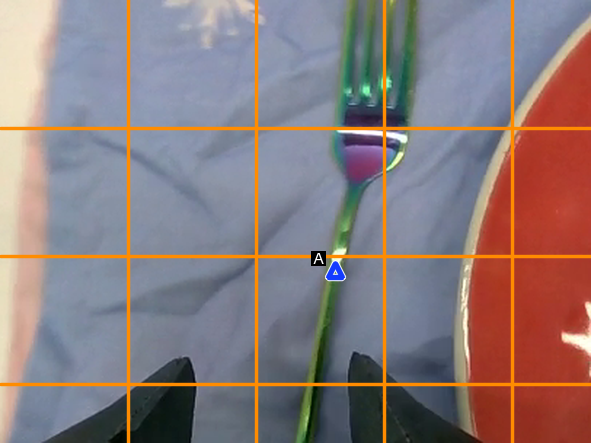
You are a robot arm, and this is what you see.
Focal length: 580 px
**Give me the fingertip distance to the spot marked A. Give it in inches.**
1.7 inches

